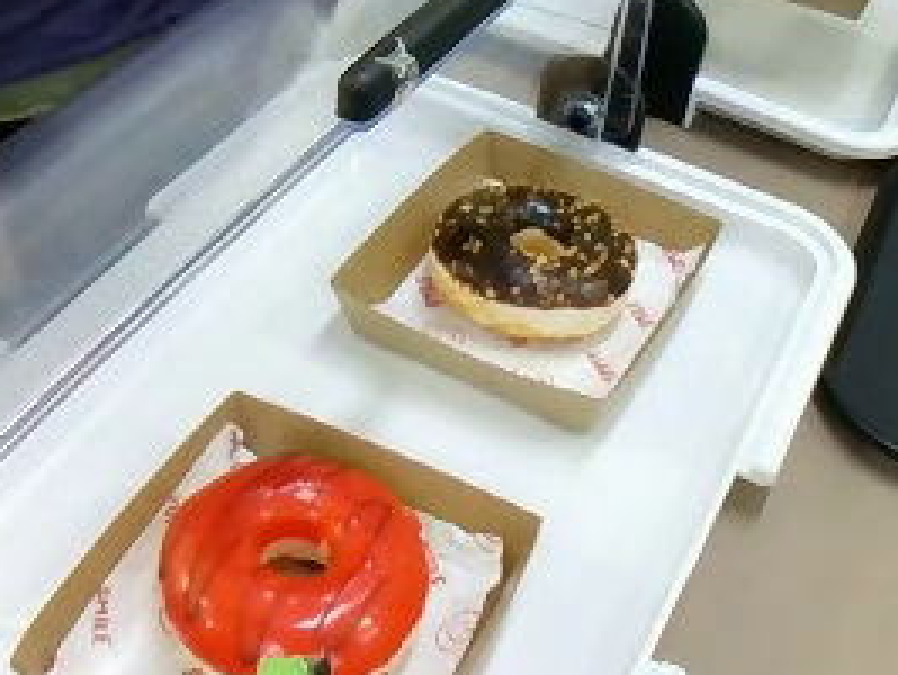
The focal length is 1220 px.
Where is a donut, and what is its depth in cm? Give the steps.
Position in the image: (292, 558)
Edges: (164, 561), (430, 578)
Span in the image = sqrt((430 - 164)**2 + (578 - 561)**2) = 267 px
Physical span ~ 9.2 cm
Distance = focal length * physical span / span in the image = 1220 * 9.2 / 267 = 42.0 cm
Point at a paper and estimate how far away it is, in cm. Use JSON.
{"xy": [119, 669], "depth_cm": 38.4}
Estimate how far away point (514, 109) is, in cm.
63.2
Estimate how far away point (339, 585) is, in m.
0.390
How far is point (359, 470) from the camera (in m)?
0.446
